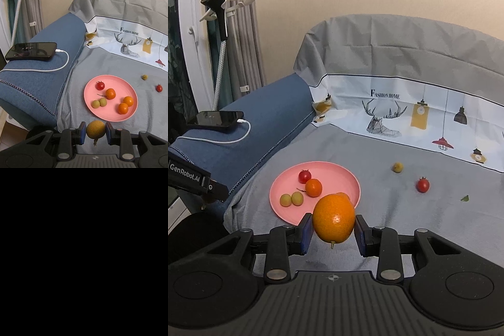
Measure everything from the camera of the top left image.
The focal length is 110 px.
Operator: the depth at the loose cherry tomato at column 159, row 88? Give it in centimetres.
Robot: 45.7
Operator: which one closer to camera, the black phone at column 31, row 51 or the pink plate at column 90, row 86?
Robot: black phone
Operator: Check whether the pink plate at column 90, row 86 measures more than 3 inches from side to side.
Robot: Yes.
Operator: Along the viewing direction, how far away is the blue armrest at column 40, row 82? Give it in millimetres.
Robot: 244
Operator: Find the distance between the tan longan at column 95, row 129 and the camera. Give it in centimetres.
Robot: 12.9
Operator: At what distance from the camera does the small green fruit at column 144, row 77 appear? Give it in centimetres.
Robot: 49.1
